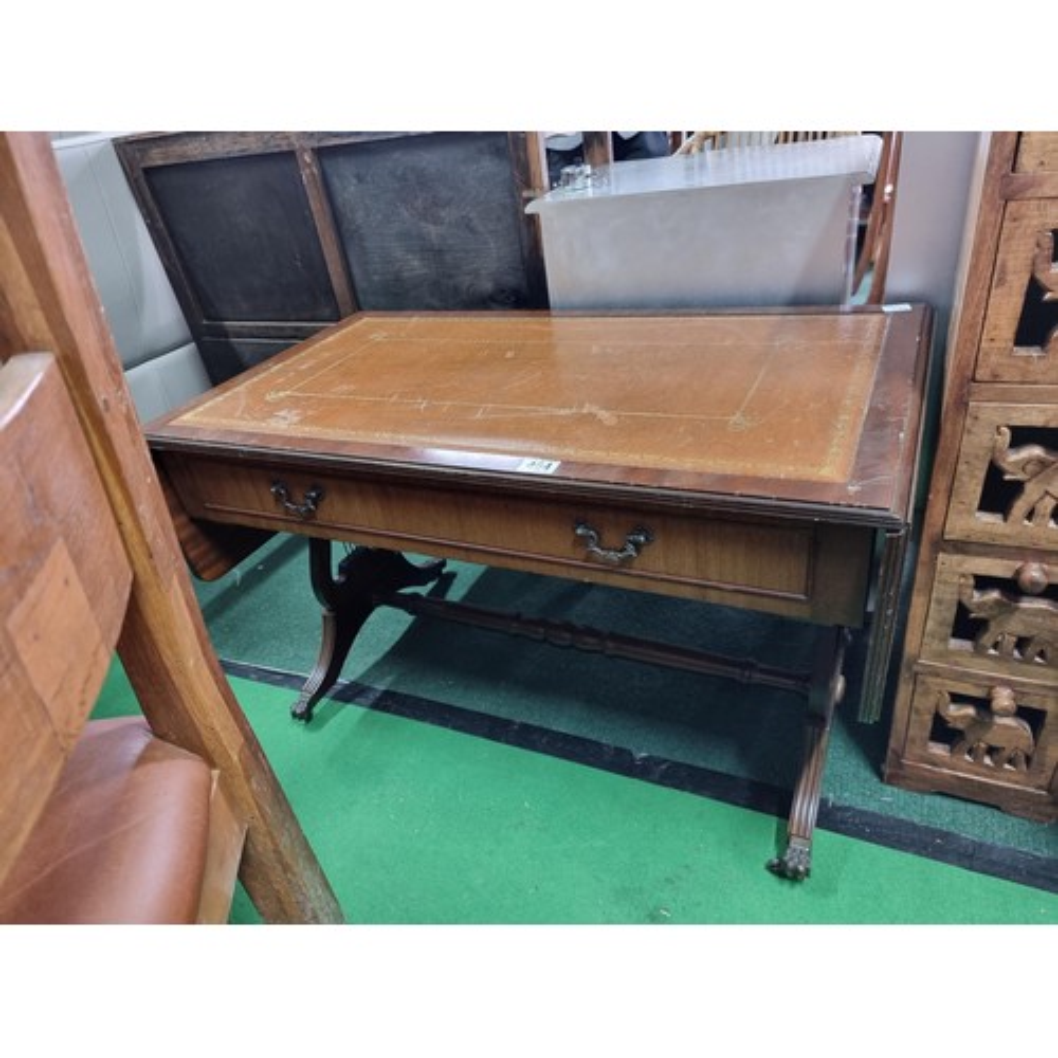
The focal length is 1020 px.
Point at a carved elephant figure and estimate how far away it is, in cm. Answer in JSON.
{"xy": [989, 731], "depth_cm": 124.0}
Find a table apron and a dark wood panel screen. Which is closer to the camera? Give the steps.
Table apron: pixel (551, 536), depth ~ 114.4 cm
Dark wood panel screen: pixel (335, 229), depth ~ 180.8 cm
Depths: 114.4 < 180.8
Closer: table apron
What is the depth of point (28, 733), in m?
0.624
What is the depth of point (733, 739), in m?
1.470
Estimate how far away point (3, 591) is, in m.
0.610
